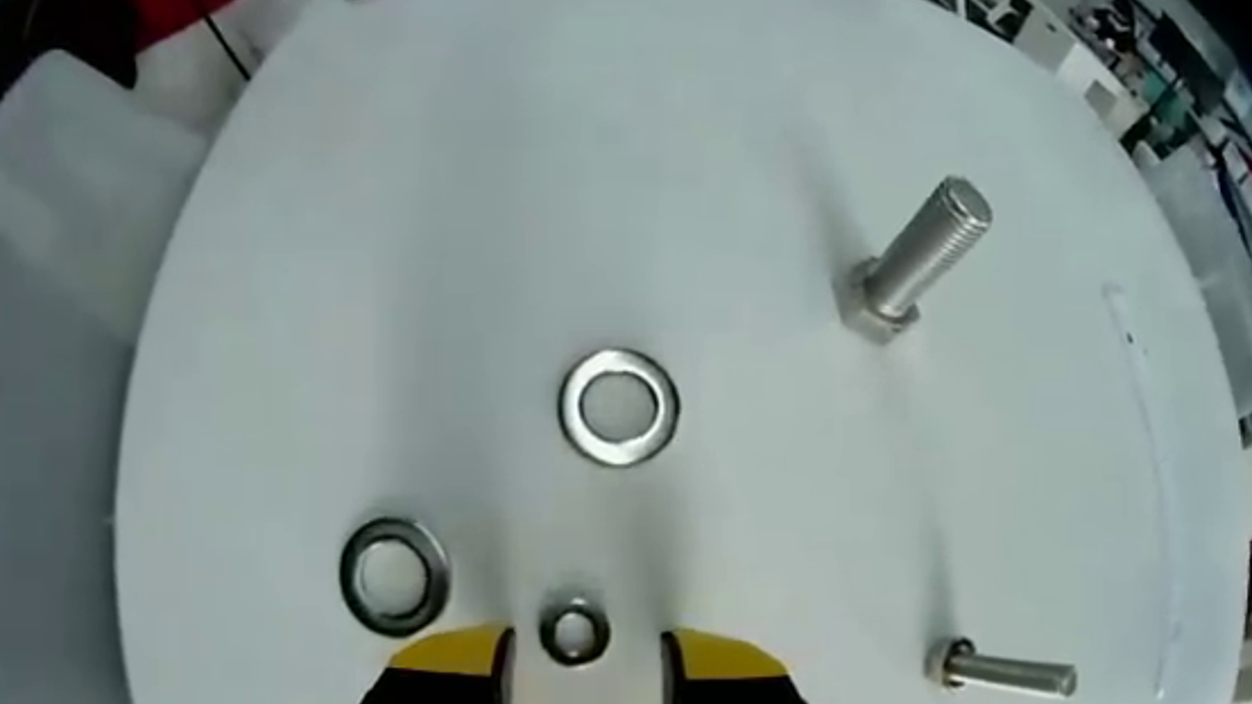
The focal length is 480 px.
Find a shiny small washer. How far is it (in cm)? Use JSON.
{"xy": [619, 453], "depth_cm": 13.2}
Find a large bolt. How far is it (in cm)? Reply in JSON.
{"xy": [879, 290], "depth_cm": 12.7}
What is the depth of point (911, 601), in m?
0.116
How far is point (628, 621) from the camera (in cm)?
11.9
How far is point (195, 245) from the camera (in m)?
0.166
